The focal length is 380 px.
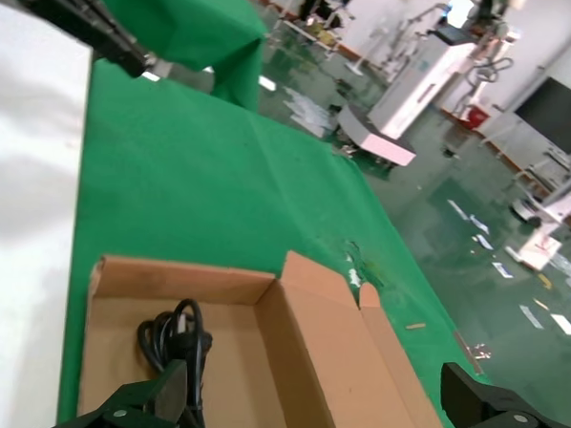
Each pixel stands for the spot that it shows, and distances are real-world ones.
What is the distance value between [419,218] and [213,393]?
2.791 m

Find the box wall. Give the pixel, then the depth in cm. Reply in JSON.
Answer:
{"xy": [300, 345], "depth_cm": 35.9}

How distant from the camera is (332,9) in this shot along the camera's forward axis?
518.3 centimetres

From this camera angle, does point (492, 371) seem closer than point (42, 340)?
No

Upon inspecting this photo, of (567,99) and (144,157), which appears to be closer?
(144,157)

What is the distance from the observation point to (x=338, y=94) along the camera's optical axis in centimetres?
401.0

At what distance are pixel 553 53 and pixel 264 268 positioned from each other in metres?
6.329

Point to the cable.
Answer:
(171, 338)

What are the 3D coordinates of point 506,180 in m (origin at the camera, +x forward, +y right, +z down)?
(5.277, 3.175, -0.487)

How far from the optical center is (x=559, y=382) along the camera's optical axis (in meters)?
2.265

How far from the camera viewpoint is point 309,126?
114.85 inches

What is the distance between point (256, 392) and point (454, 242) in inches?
115.32

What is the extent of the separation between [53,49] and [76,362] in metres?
0.486

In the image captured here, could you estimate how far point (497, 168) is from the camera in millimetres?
5431

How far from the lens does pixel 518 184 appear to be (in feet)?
17.214

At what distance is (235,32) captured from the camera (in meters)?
1.295

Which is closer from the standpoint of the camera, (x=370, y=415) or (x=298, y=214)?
(x=370, y=415)

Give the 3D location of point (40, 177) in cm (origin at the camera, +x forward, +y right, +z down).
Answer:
(38.6, -25.2, -3.8)

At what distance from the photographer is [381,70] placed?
18.788ft
